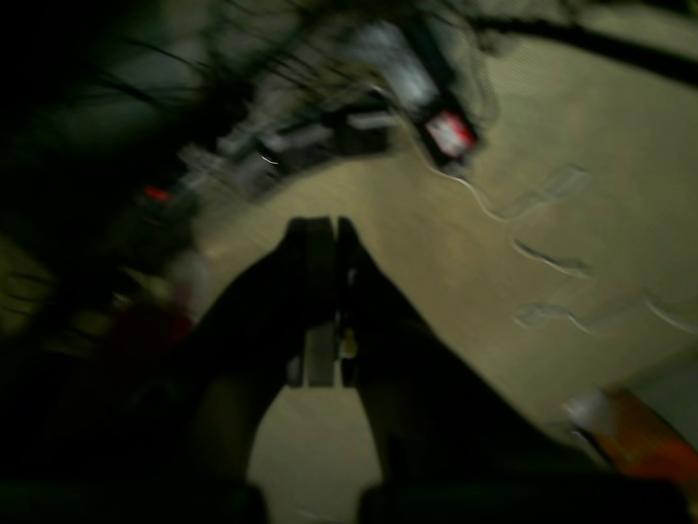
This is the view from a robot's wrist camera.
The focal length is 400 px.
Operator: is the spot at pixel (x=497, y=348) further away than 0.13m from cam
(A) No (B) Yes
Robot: B
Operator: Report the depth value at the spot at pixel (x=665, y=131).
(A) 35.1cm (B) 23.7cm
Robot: B
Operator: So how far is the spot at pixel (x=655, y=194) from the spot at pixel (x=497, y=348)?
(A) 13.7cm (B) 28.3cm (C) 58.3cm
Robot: A
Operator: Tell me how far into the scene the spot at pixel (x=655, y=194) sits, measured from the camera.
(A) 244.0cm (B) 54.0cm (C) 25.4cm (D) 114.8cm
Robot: C
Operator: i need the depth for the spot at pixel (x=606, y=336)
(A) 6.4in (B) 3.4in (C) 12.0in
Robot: C
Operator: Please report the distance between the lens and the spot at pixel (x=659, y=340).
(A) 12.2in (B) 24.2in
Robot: A
